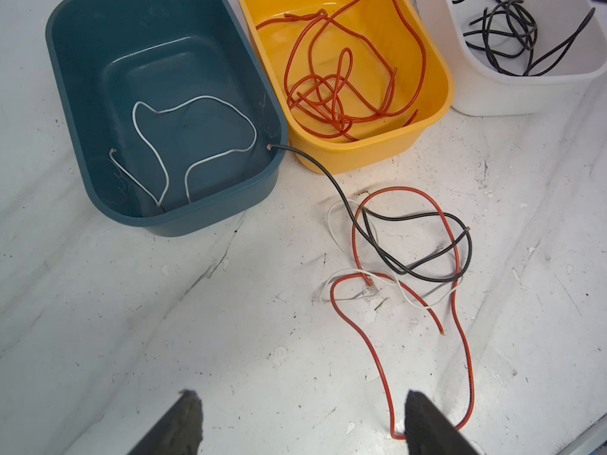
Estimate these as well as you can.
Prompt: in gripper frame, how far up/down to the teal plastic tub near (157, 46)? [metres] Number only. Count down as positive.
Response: -0.126

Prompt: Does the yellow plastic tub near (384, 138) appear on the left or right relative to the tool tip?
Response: right

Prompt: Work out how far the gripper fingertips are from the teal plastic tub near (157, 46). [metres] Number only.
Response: 0.394

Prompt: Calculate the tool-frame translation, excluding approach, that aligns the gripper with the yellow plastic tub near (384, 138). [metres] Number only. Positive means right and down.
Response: (0.070, -0.051)

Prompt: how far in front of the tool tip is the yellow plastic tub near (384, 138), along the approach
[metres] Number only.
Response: 0.198

